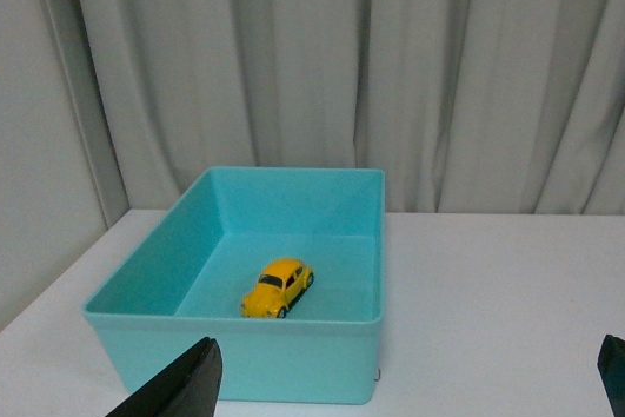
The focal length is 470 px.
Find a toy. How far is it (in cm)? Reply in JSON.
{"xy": [286, 277], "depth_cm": 48.5}
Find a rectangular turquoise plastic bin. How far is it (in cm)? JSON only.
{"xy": [241, 218], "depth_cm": 64.1}
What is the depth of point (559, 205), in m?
0.68
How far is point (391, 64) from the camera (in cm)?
56.9
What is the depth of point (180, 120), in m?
0.63
